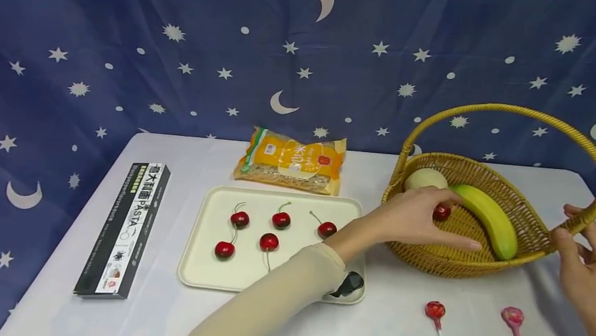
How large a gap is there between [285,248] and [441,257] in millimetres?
247

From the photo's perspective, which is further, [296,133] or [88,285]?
[296,133]

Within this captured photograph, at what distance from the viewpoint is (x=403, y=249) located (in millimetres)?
537

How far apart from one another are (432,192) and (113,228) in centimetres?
51.1

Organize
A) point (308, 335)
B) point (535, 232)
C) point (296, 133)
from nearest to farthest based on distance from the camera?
point (308, 335)
point (535, 232)
point (296, 133)

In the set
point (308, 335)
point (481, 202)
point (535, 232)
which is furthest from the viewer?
point (481, 202)

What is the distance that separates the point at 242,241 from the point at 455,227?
1.284 ft

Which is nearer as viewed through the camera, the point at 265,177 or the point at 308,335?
the point at 308,335

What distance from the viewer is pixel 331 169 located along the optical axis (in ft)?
2.173

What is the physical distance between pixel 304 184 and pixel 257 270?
20.6 centimetres

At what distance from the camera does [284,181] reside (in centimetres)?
64.8

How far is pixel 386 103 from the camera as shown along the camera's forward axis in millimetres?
634

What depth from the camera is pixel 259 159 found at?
2.190 ft

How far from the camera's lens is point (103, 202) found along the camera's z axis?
1.926 feet

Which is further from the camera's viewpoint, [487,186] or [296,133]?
[296,133]

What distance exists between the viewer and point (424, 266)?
0.531m

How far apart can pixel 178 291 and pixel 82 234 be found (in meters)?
0.214

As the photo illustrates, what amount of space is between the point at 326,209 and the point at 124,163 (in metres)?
0.437

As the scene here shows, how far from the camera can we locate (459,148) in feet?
2.354

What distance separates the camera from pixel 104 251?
0.504m

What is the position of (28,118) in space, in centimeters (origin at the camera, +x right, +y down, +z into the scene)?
(-43.7, -9.0, 51.0)

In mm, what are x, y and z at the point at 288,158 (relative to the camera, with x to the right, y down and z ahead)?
(-19, -22, 661)

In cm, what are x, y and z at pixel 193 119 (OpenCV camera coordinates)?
(-23.3, -11.8, 71.0)
